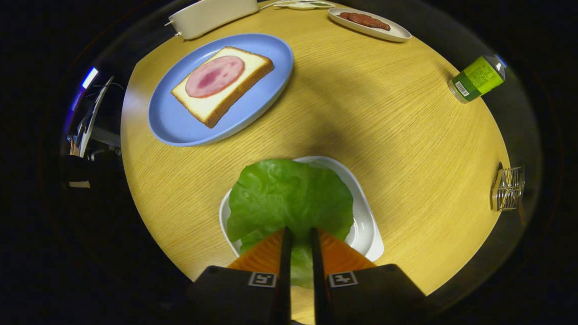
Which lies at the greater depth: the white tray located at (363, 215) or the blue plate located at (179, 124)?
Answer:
The blue plate is more distant.
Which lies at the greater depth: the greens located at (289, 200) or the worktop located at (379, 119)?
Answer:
The worktop is more distant.
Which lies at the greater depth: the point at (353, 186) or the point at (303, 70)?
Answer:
The point at (303, 70) is more distant.
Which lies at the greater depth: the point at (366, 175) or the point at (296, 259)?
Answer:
The point at (366, 175) is more distant.
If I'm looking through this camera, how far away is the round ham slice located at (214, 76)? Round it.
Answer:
Around 16 centimeters.
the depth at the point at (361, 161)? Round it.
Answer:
Estimated at 15 centimeters.
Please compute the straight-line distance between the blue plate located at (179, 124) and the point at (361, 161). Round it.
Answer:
Just about 22 centimeters.
